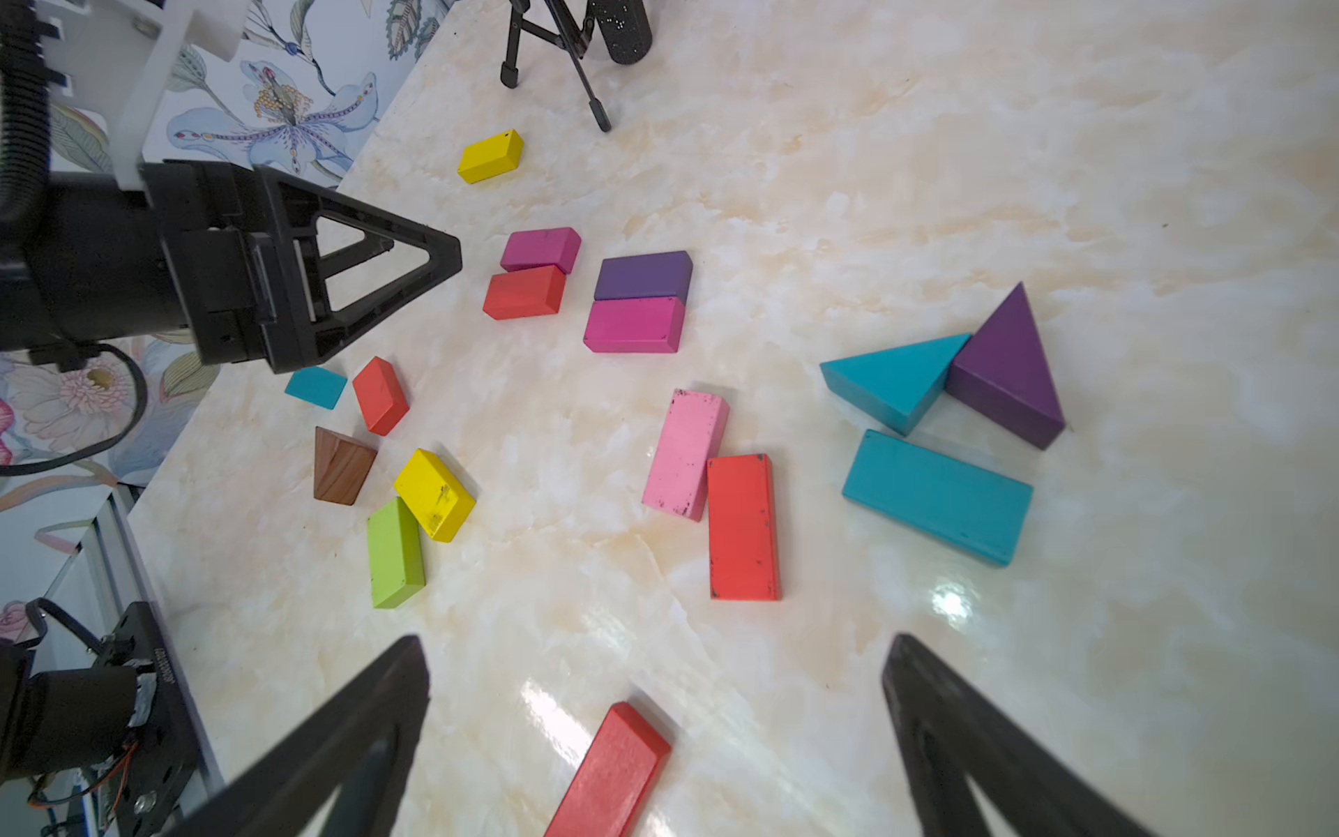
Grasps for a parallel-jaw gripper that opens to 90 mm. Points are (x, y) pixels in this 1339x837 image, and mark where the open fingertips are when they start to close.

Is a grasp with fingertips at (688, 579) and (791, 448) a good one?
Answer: Yes

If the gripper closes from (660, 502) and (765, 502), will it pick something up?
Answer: No

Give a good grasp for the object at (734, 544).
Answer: [[633, 495], [798, 483]]

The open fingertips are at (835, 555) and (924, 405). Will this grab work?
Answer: No

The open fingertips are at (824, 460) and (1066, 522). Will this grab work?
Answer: Yes

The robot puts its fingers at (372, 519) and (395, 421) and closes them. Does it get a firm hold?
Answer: No

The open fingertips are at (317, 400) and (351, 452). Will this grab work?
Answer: No

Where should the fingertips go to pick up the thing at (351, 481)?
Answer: [[340, 427], [357, 508]]

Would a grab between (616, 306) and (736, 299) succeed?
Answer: No

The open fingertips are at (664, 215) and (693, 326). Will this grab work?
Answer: No

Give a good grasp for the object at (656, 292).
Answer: [[632, 378], [650, 248]]

